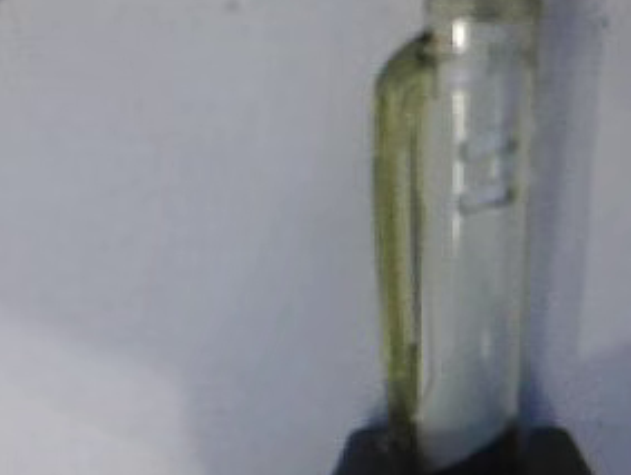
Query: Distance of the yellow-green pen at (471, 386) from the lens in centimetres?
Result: ~11.0 centimeters
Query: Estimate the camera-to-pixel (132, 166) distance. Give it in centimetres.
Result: ~11.9 centimeters
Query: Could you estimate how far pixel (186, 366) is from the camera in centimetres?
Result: ~12.6 centimeters
